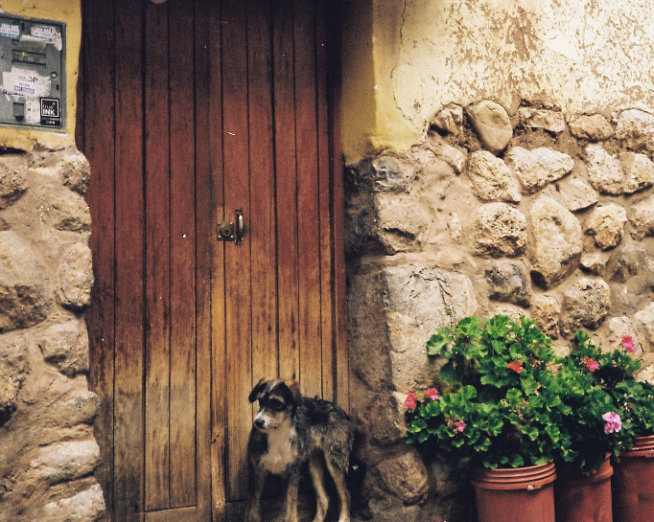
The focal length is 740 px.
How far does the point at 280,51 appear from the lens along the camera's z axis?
129 inches

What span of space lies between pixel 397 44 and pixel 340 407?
1.61 metres

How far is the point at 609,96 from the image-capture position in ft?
12.3

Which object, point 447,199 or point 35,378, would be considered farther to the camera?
point 447,199

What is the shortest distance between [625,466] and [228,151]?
2.22 meters

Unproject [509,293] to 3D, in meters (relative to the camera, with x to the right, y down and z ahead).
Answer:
(0.83, 0.15, 3.35)

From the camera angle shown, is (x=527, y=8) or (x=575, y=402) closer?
(x=575, y=402)

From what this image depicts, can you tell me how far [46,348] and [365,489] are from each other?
152cm

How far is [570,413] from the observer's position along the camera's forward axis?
115 inches

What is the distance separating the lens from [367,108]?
3184 mm

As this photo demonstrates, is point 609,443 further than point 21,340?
Yes

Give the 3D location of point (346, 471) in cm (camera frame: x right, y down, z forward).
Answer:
(8, 86, 303)

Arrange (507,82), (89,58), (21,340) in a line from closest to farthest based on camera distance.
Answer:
1. (21,340)
2. (89,58)
3. (507,82)

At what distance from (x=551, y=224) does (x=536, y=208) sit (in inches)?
4.3

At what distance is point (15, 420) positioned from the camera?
2265mm

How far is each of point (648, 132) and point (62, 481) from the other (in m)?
3.23

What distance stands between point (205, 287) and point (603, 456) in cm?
176

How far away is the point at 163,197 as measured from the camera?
2992 millimetres

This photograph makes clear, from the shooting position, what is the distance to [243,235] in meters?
3.14

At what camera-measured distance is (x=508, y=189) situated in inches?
133

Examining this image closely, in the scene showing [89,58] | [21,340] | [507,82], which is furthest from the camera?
[507,82]

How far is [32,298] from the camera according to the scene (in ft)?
7.61

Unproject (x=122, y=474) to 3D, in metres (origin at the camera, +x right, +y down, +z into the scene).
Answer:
(-0.79, 0.83, 2.85)
